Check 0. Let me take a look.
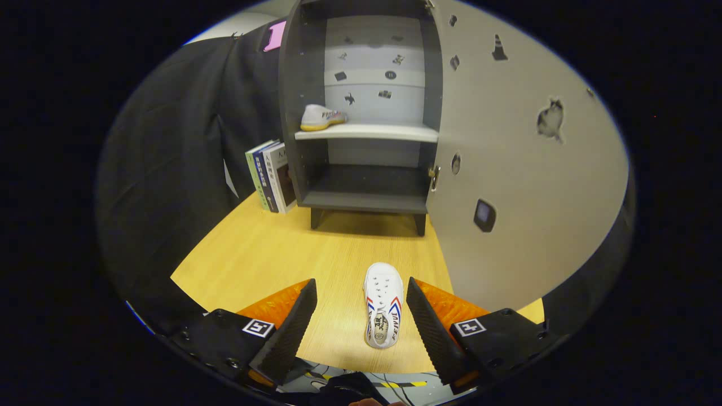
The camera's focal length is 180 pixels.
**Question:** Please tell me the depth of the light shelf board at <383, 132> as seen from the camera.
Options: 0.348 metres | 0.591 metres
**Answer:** 0.348 metres

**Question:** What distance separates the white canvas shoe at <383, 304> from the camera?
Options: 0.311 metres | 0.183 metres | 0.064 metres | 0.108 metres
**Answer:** 0.311 metres

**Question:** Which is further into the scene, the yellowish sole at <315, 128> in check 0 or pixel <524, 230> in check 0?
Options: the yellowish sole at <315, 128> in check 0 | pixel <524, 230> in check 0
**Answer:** the yellowish sole at <315, 128> in check 0

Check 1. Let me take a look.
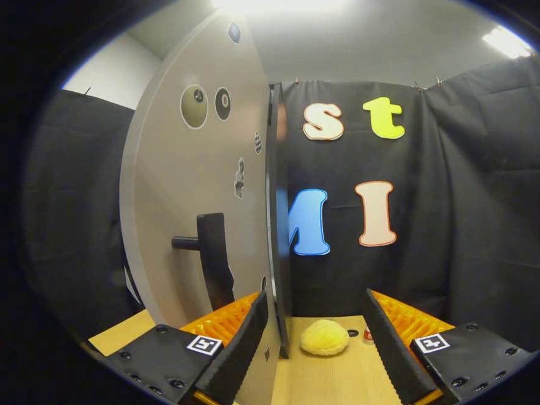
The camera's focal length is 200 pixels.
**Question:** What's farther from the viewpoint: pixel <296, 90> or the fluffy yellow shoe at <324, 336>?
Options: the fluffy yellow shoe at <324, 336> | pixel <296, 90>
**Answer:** pixel <296, 90>

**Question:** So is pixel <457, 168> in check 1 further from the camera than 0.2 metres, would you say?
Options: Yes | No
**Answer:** Yes

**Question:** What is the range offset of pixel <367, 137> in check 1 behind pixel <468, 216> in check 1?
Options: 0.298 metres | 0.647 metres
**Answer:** 0.298 metres

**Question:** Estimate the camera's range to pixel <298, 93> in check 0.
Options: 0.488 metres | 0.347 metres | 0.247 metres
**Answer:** 0.347 metres

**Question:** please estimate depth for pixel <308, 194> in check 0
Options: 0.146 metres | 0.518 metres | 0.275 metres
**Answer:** 0.518 metres

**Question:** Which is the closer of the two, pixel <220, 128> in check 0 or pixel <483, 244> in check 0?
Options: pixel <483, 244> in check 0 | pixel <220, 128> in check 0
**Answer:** pixel <483, 244> in check 0

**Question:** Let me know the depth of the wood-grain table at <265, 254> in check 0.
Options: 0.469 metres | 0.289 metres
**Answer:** 0.469 metres

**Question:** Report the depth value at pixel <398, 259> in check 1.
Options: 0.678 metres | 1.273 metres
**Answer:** 0.678 metres

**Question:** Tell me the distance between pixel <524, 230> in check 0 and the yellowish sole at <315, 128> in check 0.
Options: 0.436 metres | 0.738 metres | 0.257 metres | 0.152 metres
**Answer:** 0.436 metres

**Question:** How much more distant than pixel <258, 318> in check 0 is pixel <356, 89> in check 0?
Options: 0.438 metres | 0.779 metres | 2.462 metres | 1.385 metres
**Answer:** 0.438 metres

